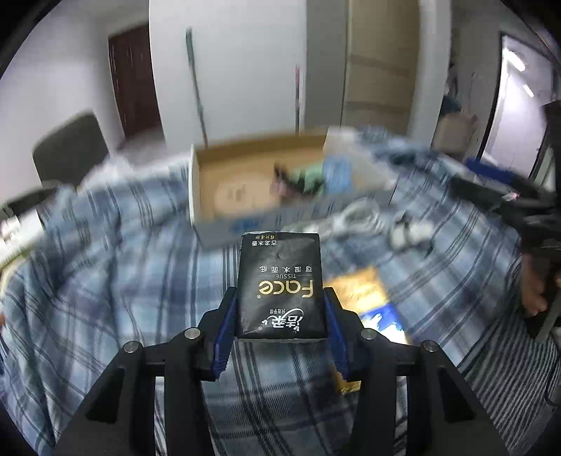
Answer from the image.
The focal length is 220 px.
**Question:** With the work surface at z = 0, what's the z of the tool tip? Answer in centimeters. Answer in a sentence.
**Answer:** To bring its tips level with the work surface, the hand must descend 4.2 cm.

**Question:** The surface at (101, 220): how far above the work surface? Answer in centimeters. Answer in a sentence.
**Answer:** Measured up from the work surface, the surface at (101, 220) is at 3.7 cm.

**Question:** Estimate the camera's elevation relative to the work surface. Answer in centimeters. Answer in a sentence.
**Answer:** The camera is 15.9 cm above the work surface.

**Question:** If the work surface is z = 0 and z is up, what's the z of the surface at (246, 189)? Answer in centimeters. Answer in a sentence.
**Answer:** The surface at (246, 189) is 1.9 cm above the work surface.

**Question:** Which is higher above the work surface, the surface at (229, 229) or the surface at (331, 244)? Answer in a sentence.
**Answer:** Of the surface at (229, 229) and the surface at (331, 244), the surface at (229, 229) is higher.

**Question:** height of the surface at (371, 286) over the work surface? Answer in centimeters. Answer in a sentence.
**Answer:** Relative to the work surface, the height of the surface at (371, 286) is 2.8 cm.

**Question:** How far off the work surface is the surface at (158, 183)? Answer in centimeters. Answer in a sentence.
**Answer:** The surface at (158, 183) is 2.8 cm above the work surface.

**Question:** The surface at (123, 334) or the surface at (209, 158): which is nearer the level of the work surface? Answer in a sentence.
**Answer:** The one that's lower is the surface at (123, 334).

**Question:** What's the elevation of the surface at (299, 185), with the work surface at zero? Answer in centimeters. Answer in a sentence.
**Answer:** Measured up from the work surface, the surface at (299, 185) is at 2.8 cm.

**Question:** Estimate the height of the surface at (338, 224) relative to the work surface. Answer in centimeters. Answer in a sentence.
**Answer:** Measured up from the work surface, the surface at (338, 224) is at 1.8 cm.

